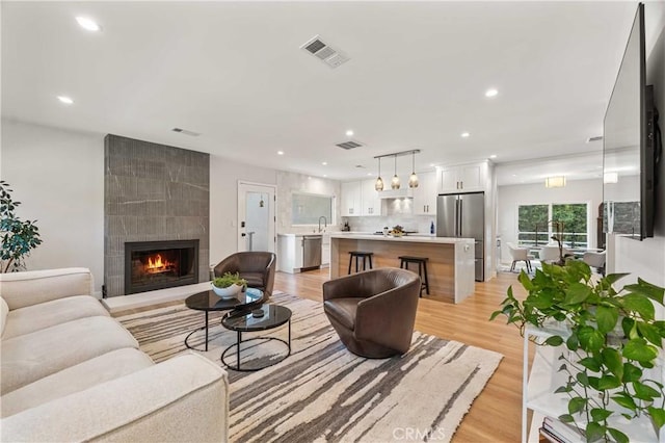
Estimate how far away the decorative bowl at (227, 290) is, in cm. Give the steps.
Edges: (212, 289), (242, 288)
Real size ≈ 30.1 cm
Apparent size = √((242 - 212)² + (289 - 288)²) = 30 px
Focal length ≈ 290 px
Depth = focal length · real size / apparent size = 290 · 30.1 / 30 = 291.0 cm
